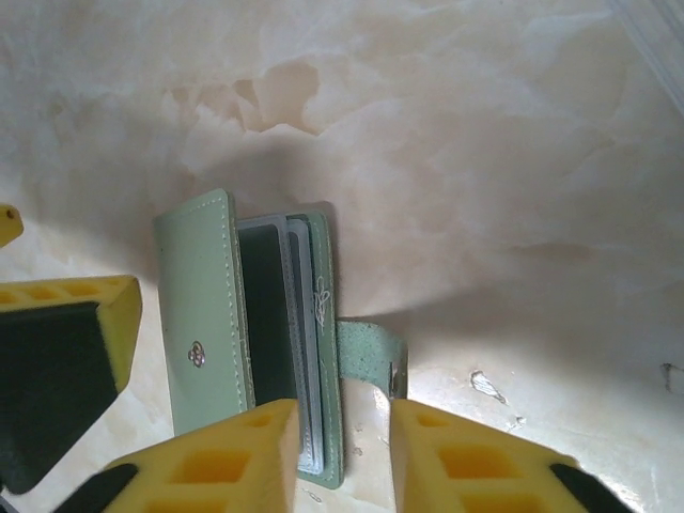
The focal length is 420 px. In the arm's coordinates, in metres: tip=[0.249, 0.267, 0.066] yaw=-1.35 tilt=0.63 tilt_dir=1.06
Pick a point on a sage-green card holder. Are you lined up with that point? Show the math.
Sage-green card holder: pixel (217, 291)
Where the gripper would land if it went straight down: (423, 357)
Error right in the image ≈ -0.056 m
Error up in the image ≈ 0.025 m
Image right, in the arm's axes = (cos(yaw), sin(yaw)) = (cos(-1.35), sin(-1.35)) = (0.219, -0.976)
Image up, in the arm's axes = (-sin(yaw), cos(yaw)) = (0.976, 0.219)
Move = error right × image right + error up × image up = -0.056 × (0.219, -0.976) + 0.025 × (0.976, 0.219) = (0.012, 0.060) m
New position = tip + move = (0.249, 0.267) + (0.012, 0.060) = (0.261, 0.327) m
Length of the move = √(0.012² + 0.060²) = 0.061 m
Lined up (within 0.02 m)? 0.061 ≥ 0.02, so no
